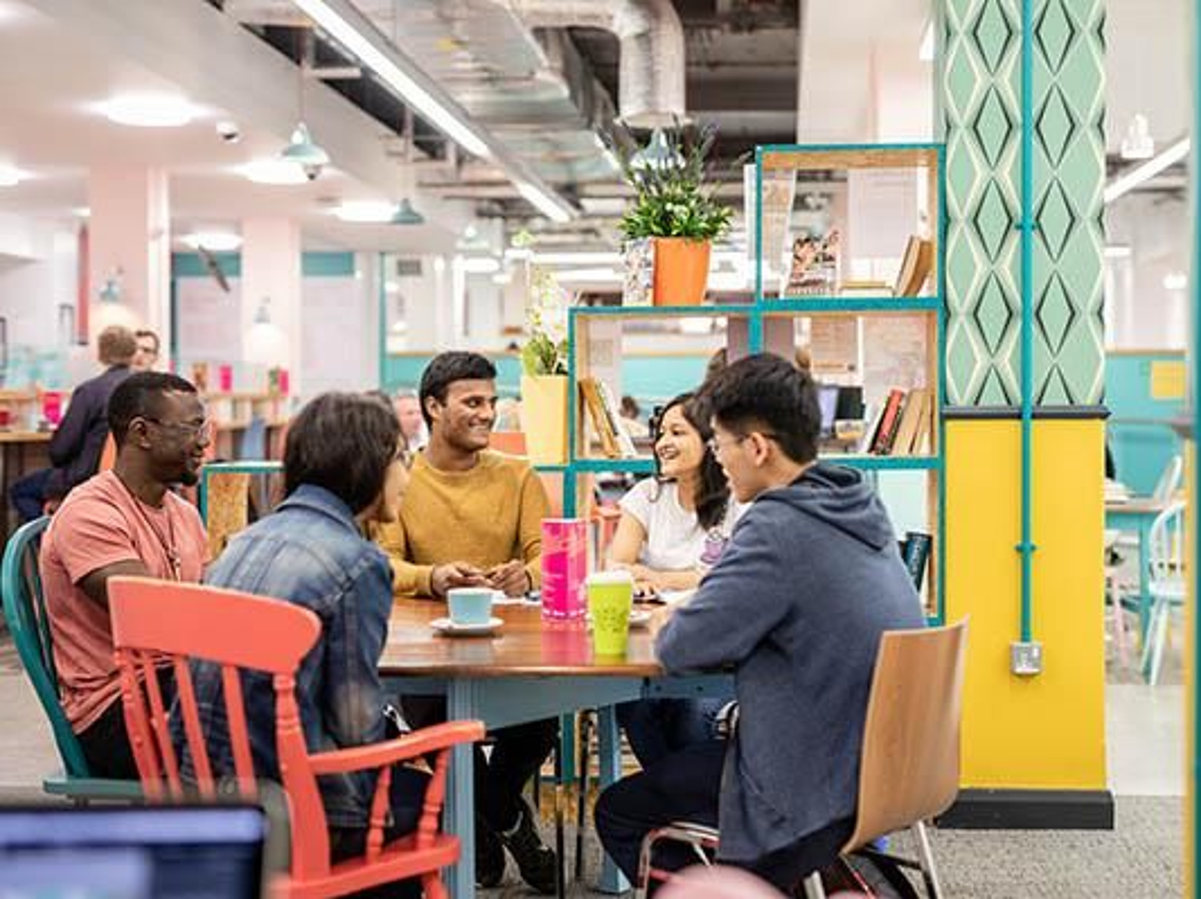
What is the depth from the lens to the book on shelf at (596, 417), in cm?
443.4
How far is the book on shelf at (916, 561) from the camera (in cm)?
402.3
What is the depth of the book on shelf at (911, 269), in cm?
450.8
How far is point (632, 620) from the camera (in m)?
3.18
